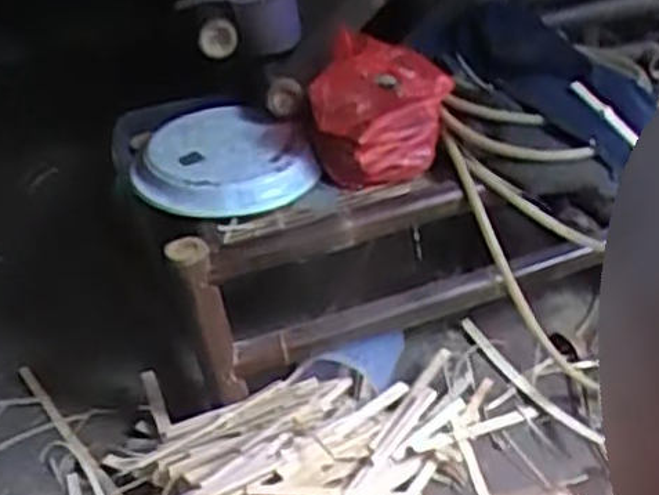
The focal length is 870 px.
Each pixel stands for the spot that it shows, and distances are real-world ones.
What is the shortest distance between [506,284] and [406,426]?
336 millimetres

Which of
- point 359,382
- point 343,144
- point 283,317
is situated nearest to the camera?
point 343,144

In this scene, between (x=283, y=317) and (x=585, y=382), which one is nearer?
(x=585, y=382)

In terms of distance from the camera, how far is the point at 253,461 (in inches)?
59.24

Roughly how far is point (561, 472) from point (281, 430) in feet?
1.659

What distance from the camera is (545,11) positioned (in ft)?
6.197

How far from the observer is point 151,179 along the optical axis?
4.954 feet

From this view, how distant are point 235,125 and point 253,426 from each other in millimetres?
541

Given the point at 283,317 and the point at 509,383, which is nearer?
the point at 509,383

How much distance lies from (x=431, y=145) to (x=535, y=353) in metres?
0.497

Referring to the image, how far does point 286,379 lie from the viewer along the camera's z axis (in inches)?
63.99

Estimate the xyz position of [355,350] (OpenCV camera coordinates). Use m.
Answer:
(0.050, 0.195, 1.652)

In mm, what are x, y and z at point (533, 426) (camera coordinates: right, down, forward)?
(384, 336, 1622)

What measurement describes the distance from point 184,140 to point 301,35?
31.2cm

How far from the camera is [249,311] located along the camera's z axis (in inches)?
75.14

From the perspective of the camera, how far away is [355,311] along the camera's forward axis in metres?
1.619

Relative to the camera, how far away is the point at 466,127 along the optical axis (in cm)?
154.0

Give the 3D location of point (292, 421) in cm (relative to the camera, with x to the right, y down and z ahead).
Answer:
(-6.6, 30.9, 155.4)

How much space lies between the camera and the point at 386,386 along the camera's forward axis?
68.02 inches

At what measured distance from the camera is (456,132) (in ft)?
5.099

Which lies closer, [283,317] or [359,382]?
[359,382]

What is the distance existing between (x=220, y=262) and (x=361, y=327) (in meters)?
0.340

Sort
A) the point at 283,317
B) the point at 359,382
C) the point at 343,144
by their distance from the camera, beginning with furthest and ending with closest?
the point at 283,317, the point at 359,382, the point at 343,144
